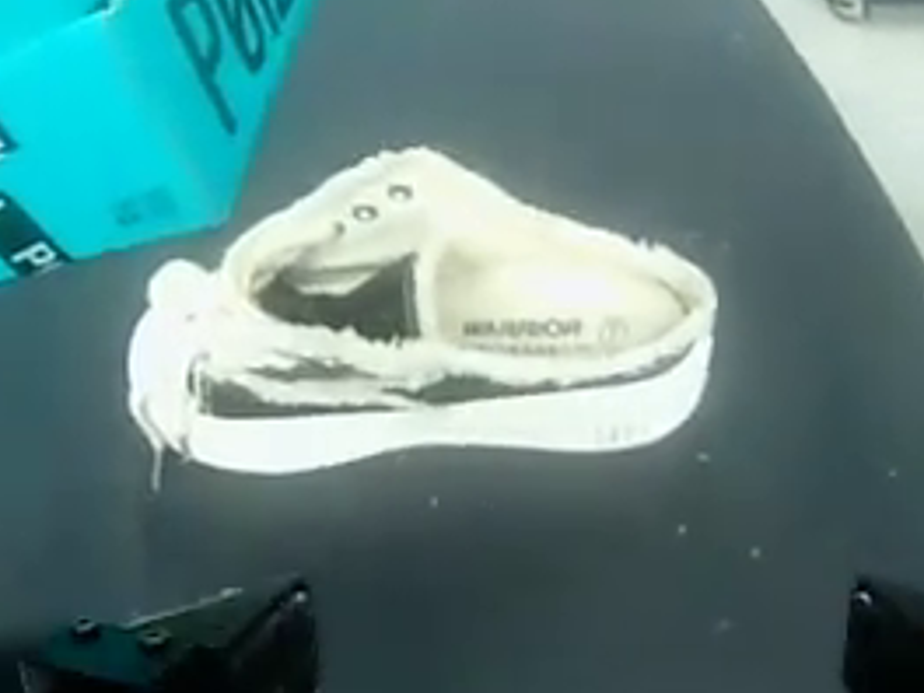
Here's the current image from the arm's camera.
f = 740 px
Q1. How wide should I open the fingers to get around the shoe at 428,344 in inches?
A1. About 4.6 inches.

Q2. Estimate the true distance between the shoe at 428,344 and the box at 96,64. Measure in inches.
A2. Around 9.4 inches, point to point.

